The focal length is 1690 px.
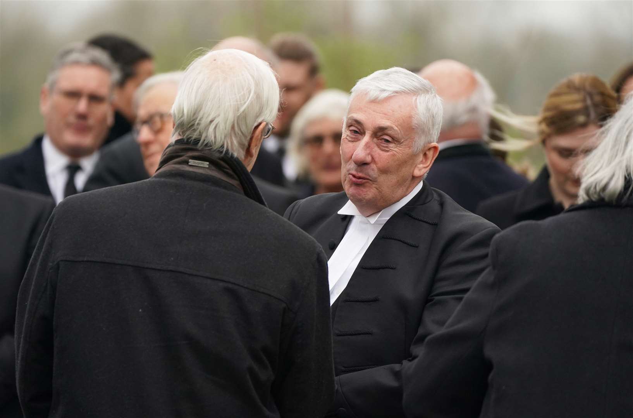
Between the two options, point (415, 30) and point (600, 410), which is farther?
point (415, 30)

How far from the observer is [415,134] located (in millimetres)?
6520

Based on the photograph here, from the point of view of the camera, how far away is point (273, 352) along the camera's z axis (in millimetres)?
5059

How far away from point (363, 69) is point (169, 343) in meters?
20.4

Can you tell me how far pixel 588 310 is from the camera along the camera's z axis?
5.02 meters

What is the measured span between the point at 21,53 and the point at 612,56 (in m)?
10.5

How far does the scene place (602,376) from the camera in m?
5.02

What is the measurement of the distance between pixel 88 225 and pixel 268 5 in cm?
2312

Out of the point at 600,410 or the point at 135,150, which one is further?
the point at 135,150

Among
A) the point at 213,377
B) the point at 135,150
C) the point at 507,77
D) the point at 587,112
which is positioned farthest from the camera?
the point at 507,77

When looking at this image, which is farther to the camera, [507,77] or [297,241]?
[507,77]

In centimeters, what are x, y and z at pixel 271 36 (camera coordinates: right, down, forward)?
(-72, -275, 2695)

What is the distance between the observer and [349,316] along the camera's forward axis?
20.3 feet

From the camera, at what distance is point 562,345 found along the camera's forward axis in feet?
16.5

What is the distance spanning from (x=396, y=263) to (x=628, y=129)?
1.36m

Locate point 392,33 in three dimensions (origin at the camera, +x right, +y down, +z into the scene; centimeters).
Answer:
(118, -273, 2625)

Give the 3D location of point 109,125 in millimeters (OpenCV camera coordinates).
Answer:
(-1470, -594, 12016)

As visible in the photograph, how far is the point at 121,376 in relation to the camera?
195 inches

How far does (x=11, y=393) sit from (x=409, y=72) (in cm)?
250

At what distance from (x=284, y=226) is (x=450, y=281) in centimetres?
109

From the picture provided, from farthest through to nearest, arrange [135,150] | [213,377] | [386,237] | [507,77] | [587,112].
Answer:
[507,77] → [135,150] → [587,112] → [386,237] → [213,377]

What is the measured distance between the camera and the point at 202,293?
4922 millimetres

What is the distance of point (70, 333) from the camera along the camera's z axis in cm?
496
